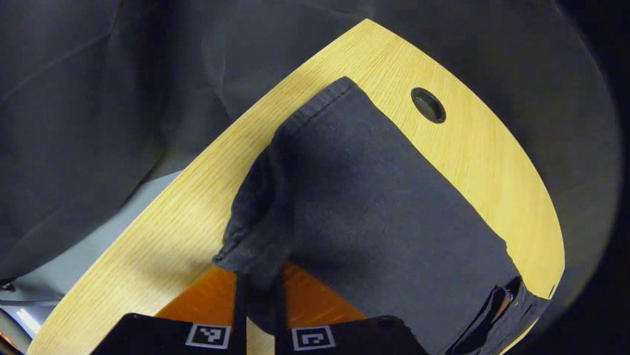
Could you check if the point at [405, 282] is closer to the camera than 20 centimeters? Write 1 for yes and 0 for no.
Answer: 1
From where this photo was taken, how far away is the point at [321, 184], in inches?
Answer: 5.1
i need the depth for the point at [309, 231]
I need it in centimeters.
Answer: 12.2
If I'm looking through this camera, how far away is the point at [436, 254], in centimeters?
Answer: 13.6
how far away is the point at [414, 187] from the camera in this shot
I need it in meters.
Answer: 0.148
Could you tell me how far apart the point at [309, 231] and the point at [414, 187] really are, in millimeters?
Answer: 77
